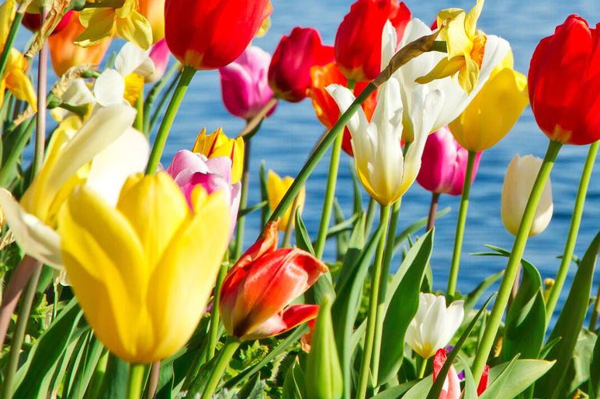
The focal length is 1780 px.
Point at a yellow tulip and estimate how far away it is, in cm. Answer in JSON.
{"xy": [145, 263], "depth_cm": 68.7}
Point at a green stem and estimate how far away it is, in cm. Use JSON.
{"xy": [515, 261], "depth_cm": 90.0}
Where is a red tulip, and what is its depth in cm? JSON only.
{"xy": [583, 80], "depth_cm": 89.3}
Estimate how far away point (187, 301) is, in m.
0.691
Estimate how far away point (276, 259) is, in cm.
87.2
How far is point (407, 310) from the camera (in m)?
1.145
